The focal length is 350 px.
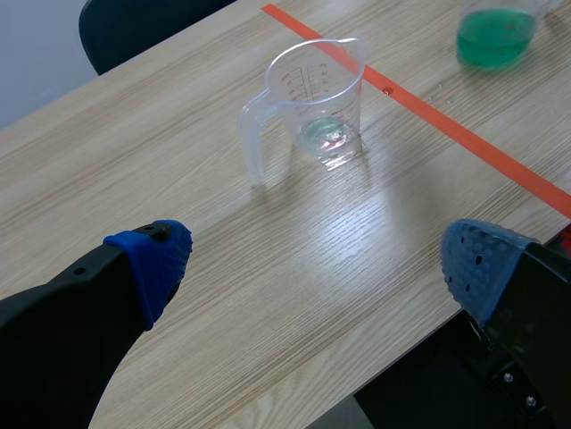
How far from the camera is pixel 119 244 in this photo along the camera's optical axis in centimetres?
8.6

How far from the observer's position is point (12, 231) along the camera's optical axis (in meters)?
0.418

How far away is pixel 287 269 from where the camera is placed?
0.316m

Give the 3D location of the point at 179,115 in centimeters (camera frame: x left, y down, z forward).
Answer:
(14.5, -14.2, 46.8)

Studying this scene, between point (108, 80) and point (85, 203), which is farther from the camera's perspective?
point (108, 80)

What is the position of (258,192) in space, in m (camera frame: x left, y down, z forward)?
(0.031, -0.030, 0.368)

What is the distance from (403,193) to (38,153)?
1.623ft

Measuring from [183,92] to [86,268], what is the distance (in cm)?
47.0

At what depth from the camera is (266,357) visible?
27.9 cm

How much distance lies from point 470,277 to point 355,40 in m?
0.294

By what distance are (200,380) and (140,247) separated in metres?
0.231

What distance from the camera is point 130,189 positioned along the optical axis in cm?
41.3

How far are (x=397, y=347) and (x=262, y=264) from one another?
133 millimetres

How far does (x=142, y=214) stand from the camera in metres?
0.388

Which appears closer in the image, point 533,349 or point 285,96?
point 533,349

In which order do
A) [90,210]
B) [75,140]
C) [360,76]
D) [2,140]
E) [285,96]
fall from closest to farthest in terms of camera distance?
1. [360,76]
2. [285,96]
3. [90,210]
4. [75,140]
5. [2,140]

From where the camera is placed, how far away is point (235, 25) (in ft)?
1.838

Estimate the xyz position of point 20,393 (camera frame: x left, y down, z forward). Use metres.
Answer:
(0.046, 0.030, 0.060)

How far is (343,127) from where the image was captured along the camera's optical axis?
1.110 ft

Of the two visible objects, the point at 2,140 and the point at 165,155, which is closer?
the point at 165,155

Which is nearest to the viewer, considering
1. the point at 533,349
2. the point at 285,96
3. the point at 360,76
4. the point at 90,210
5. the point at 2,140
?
the point at 533,349

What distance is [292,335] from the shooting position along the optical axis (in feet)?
0.932

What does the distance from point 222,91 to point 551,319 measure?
1.545 feet
